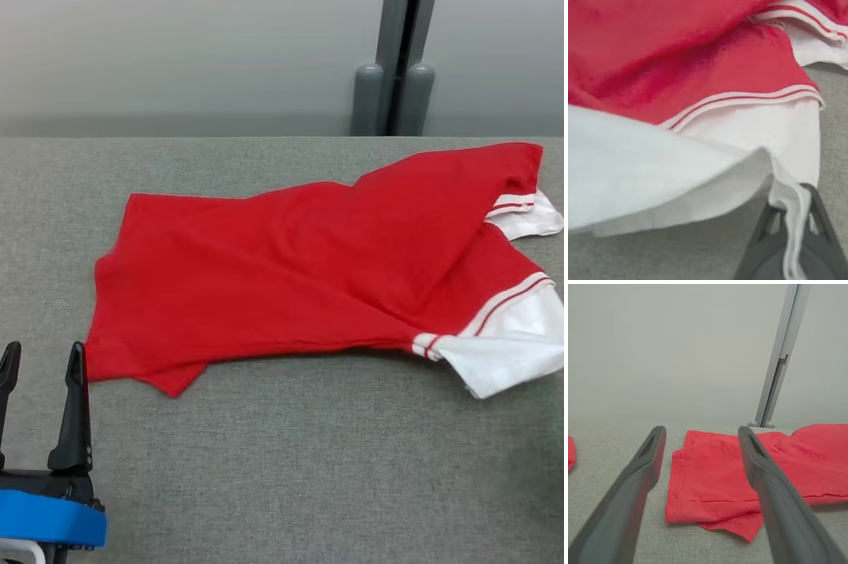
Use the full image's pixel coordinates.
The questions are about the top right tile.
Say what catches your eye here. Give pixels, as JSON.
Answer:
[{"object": "white cloth", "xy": [641, 171]}]

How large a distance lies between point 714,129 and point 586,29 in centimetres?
11.0

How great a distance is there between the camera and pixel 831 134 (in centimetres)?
18.8

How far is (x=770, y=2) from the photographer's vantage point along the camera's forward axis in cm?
21.9

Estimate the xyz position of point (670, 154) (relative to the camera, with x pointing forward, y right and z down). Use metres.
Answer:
(0.111, -0.012, 0.005)

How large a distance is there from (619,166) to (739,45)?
131 millimetres

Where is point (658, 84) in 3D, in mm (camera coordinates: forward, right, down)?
(199, -26, -31)

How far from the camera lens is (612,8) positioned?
23.0cm

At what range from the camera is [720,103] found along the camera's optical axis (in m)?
0.18

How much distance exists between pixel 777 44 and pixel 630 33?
0.286 ft

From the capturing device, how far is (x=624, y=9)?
228 mm

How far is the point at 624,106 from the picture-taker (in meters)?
0.19

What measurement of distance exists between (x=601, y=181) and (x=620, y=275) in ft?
0.19

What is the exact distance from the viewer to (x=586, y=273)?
147 millimetres

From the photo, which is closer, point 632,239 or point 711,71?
point 632,239

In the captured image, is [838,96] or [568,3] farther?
[568,3]

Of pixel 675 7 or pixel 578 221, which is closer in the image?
pixel 578 221

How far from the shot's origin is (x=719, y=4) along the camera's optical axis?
8.25 inches
